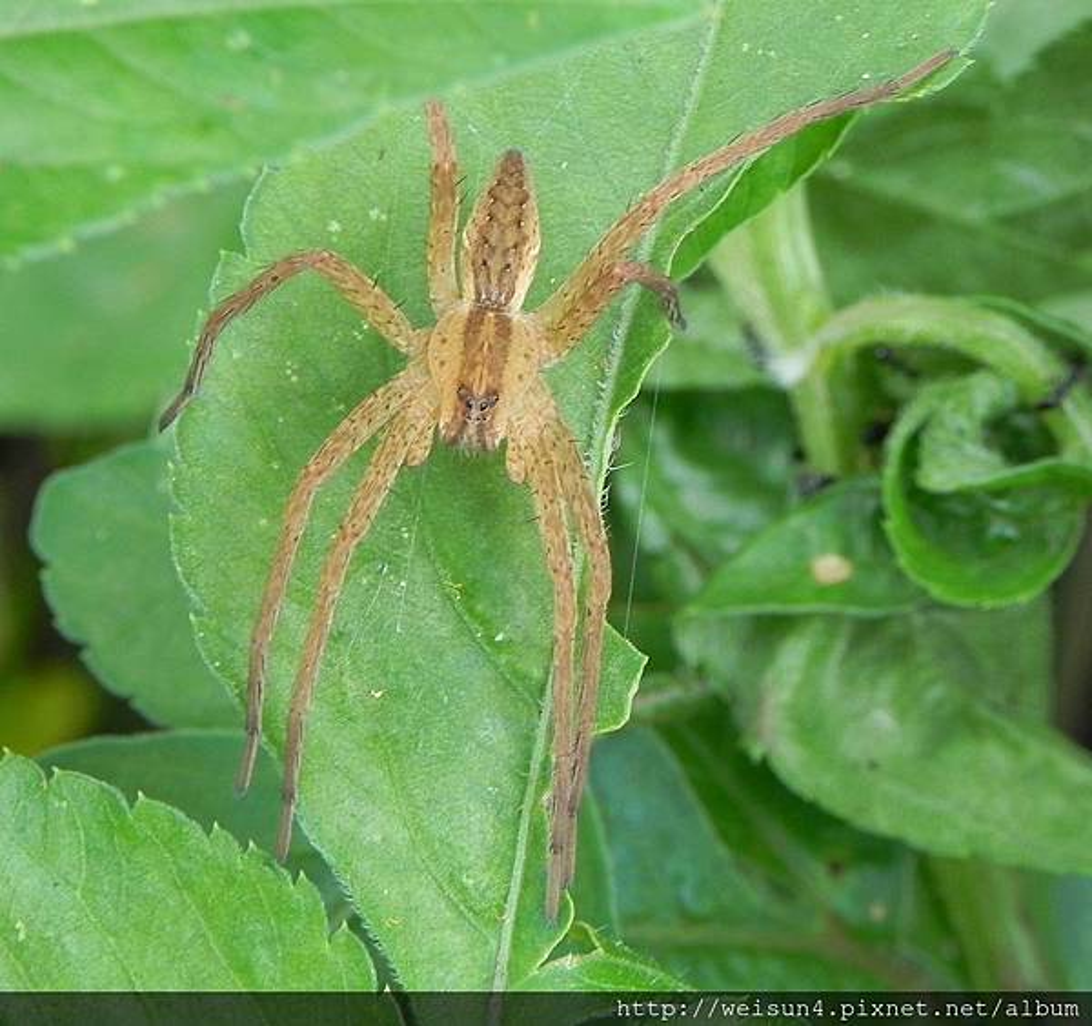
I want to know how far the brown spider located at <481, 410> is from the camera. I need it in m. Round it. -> Around 0.10m.
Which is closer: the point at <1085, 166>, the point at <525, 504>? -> the point at <525, 504>
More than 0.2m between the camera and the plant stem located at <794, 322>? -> nope
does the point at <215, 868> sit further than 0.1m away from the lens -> nope
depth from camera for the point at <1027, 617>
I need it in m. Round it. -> Around 0.11m.
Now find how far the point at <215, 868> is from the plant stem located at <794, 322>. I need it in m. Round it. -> I'd say 0.04m.
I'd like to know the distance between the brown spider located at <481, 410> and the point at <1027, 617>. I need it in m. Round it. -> It comes to 0.03m.
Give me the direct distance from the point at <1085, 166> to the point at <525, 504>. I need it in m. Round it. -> They're about 0.04m apart.
